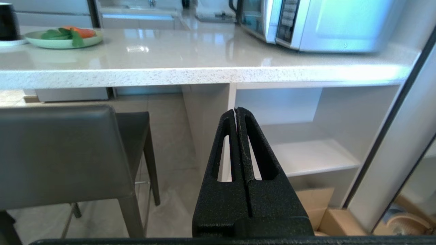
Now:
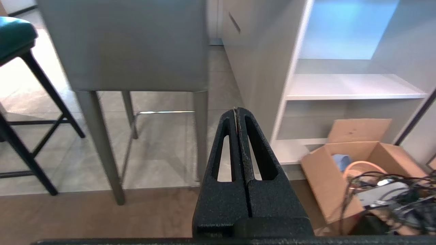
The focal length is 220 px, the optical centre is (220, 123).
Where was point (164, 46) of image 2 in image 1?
[74, 165]
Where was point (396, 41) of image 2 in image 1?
[331, 109]
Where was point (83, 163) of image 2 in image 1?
out of view
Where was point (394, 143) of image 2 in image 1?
[341, 207]
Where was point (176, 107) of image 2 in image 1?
hidden
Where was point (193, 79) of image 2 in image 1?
[115, 190]
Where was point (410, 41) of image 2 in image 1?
[341, 111]
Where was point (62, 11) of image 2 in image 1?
out of view
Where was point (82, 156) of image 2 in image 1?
out of view
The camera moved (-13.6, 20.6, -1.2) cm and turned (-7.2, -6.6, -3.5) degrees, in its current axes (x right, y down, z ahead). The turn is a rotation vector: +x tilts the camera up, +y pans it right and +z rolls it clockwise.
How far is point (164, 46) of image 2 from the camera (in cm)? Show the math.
Match in image 1: (74, 165)
Lens distortion: small
With the camera's turn undone = (74, 165) rotated by (7.2, 6.6, 3.5) degrees = (108, 128)
Parallax in y = 128 - 46 = 82 px
Pixels from centre = 128 - 123 = 5 px
Depth = (focal length * move down - pixels from centre * move ahead) / parallax = (220 * 20.6 - 5 * (-1.2)) / 82 = (4532 - (-6)) / 82 = 4538 / 82 = 55.3 cm
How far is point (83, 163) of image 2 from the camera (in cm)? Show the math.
Match in image 1: out of view, so can't triangulate
Depth by eye: about 109.0 cm
